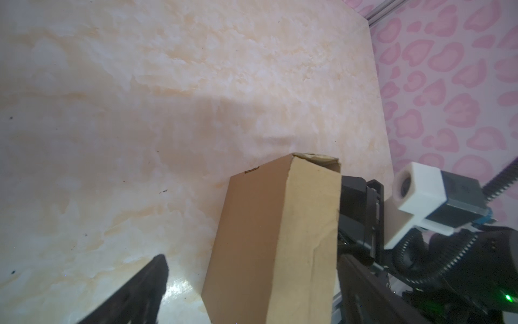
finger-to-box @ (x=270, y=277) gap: 0.035 m.
